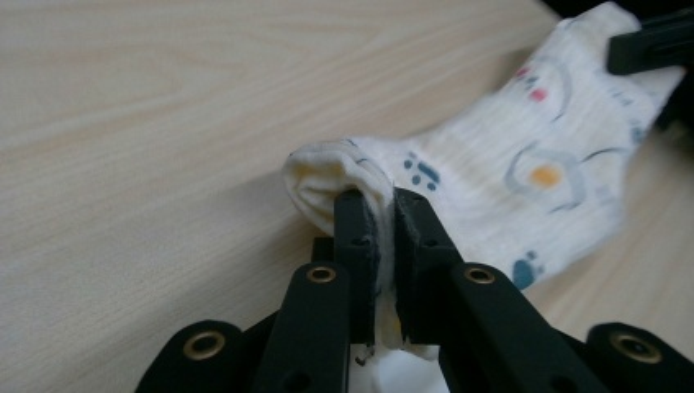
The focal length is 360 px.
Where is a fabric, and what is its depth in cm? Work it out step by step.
Location: (516, 167)
Edges: (473, 106), (554, 275)
Size in the image = √((554 - 473)² + (275 - 106)²) = 187 px
Real size ≈ 9.2 cm
Depth = focal length × real size / size in the image = 360 × 9.2 / 187 = 17.7 cm
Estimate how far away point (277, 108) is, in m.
0.160
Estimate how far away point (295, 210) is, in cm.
13.7
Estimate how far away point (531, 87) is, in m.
0.204
